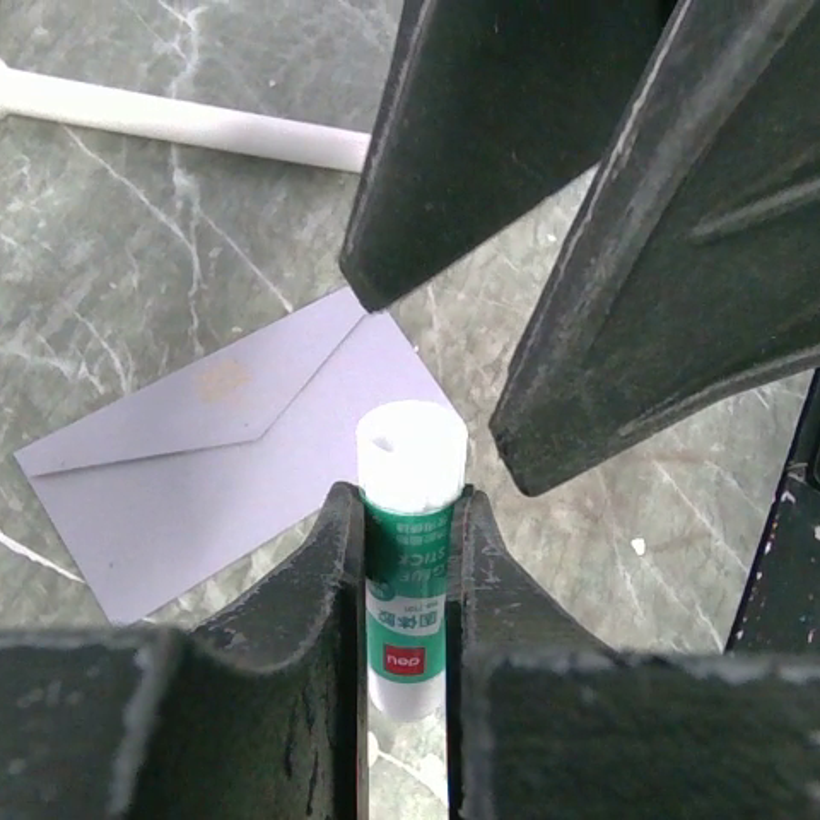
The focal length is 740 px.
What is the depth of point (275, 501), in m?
0.407
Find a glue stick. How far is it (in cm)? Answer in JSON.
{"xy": [410, 434], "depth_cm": 13.2}
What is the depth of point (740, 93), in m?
0.071
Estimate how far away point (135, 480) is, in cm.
39.3
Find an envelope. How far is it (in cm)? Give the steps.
Pixel: (200, 465)
Endpoints: (66, 543), (409, 344)
Apparent size = √((409 − 66)² + (543 − 344)²) = 397 px
True size ≈ 21.9 cm
Depth = focal length × true size / apparent size = 740 × 21.9 / 397 = 40.8 cm
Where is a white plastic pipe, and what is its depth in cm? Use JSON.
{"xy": [35, 94], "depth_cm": 43.8}
